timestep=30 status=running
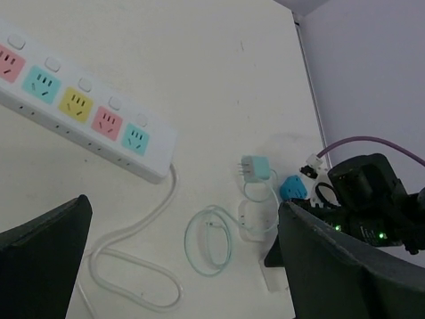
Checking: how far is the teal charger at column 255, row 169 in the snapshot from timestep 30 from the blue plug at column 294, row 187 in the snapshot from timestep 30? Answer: 5.1 inches.
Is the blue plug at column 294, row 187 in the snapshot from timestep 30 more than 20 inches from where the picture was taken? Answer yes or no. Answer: Yes.
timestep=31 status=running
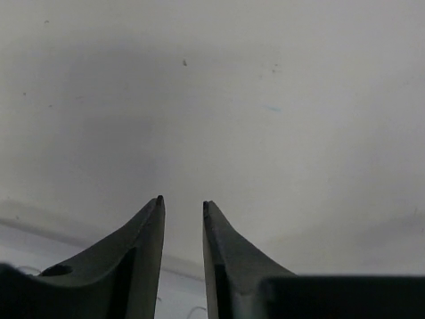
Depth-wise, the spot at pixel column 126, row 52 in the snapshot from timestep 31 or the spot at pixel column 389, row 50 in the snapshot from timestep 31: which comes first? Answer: The spot at pixel column 126, row 52 in the snapshot from timestep 31.
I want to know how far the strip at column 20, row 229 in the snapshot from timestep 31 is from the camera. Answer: 8.2 inches.
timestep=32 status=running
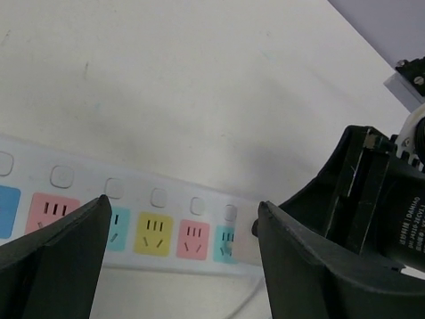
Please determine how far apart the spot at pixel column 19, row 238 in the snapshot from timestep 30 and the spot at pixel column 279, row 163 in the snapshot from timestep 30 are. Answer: 25.1 inches.
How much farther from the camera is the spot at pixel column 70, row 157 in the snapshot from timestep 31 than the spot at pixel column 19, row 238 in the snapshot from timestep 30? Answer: 4.8 inches.
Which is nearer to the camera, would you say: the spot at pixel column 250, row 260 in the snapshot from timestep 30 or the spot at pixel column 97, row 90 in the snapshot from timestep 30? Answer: The spot at pixel column 97, row 90 in the snapshot from timestep 30.
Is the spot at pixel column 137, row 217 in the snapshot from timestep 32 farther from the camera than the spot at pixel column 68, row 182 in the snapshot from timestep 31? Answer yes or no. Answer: Yes.
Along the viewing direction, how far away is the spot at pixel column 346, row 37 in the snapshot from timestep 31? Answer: 12.5 inches.
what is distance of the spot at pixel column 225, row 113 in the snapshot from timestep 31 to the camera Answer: 10.6 inches.
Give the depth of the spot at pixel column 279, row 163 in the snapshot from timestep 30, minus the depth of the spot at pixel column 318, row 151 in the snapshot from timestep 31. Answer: 14.8 inches.
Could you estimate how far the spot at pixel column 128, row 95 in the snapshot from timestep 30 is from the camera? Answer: 19.1 inches.
